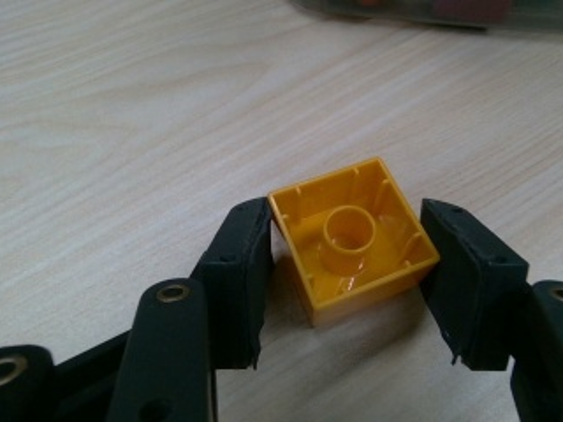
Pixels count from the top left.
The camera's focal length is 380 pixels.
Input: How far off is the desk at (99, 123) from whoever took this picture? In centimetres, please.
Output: 14.1 centimetres
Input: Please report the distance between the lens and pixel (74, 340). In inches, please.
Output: 4.2 inches
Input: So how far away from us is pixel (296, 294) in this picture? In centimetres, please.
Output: 9.4 centimetres
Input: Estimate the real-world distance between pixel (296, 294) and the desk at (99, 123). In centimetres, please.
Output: 9.8 centimetres
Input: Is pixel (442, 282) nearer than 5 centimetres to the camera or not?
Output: no
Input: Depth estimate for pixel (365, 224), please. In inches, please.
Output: 3.6 inches
